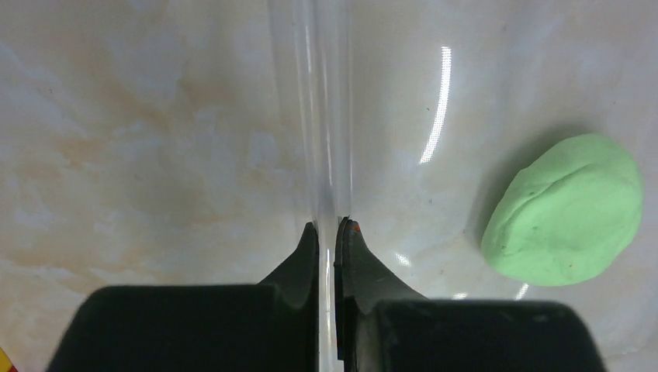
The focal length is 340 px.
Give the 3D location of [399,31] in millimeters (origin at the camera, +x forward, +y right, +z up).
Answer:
(127, 25, 59)

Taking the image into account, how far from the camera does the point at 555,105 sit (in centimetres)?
14.9

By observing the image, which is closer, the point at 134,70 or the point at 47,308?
the point at 134,70

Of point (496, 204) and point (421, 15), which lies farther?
point (496, 204)

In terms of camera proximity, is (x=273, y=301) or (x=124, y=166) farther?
(x=124, y=166)

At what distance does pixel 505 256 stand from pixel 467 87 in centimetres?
8.4

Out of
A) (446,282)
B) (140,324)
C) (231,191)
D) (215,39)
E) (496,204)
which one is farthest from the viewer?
(446,282)

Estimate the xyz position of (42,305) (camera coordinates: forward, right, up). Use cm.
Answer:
(16.8, -14.8, -6.1)

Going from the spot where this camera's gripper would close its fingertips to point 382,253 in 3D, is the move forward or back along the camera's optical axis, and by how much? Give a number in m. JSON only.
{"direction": "forward", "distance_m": 0.028}

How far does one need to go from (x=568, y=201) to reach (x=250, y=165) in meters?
0.14

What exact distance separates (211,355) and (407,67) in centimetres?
12.8

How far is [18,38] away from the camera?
114mm

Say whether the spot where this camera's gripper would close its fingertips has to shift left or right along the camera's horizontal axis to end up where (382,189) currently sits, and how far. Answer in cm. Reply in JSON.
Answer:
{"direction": "right", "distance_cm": 2.3}

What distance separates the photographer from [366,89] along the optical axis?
136 mm

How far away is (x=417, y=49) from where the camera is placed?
13.1 cm

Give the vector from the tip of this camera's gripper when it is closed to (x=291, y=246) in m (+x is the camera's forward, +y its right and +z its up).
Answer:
(0.019, -0.022, -0.011)

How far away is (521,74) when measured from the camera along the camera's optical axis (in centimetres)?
14.0

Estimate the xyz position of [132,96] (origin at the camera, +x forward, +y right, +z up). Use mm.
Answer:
(127, -77, 34)

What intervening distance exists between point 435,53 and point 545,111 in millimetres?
60

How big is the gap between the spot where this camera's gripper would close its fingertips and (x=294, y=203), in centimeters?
2.3

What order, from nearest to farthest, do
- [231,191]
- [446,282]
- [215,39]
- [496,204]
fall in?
[215,39] < [231,191] < [496,204] < [446,282]

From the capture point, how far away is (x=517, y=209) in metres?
0.15

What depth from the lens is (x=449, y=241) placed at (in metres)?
0.18

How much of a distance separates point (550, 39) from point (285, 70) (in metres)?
0.11

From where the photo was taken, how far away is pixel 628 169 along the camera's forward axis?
14.5 cm

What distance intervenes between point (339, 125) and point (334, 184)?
2.8 cm

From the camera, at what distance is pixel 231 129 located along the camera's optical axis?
0.14 meters
